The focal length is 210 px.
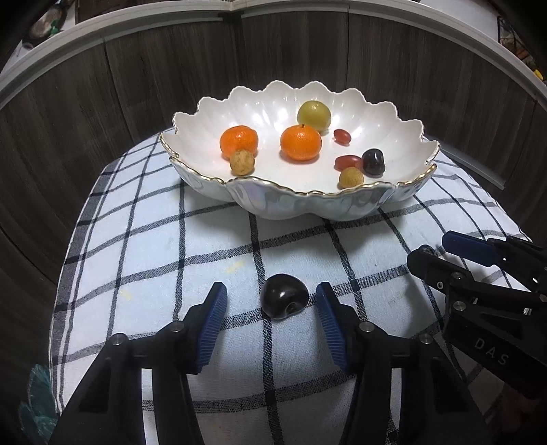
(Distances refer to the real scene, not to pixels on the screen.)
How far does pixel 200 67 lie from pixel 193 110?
143mm

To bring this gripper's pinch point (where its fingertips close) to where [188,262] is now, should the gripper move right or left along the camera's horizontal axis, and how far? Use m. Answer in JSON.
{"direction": "left", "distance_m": 0.063}

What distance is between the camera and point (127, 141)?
39.2 centimetres

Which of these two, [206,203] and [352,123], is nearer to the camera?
[206,203]

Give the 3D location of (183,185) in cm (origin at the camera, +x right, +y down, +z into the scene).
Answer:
(-9.7, -5.3, 21.5)

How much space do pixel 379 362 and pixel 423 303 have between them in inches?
3.77

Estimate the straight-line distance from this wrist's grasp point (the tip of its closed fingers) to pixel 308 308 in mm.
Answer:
28

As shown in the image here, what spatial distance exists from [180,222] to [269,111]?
215mm

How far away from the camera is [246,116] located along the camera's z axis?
0.878 ft

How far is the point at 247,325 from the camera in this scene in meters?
0.120

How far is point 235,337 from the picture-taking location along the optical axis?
0.377 ft

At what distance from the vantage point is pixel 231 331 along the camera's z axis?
117 mm

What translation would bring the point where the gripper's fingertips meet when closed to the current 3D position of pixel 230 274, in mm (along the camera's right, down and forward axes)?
(-28, -6, 15)

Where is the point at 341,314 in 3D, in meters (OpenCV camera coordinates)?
(0.032, 0.037, 0.086)

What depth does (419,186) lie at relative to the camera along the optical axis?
0.399ft

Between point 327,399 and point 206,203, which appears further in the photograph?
point 206,203

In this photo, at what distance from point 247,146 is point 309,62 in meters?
0.491

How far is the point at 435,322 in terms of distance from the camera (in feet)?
0.343

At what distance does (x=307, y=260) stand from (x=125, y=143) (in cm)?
51.0

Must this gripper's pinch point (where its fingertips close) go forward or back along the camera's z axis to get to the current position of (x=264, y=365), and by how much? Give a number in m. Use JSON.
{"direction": "back", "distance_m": 0.028}

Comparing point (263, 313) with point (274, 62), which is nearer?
point (263, 313)

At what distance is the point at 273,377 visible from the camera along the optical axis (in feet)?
0.320

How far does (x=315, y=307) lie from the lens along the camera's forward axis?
0.412 ft

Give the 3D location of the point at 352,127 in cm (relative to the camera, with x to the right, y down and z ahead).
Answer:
(11.9, -15.3, 26.1)

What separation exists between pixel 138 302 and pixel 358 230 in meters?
0.184

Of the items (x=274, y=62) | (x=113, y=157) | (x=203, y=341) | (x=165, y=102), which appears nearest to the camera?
(x=203, y=341)

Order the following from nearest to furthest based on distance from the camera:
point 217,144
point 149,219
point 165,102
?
1. point 149,219
2. point 217,144
3. point 165,102
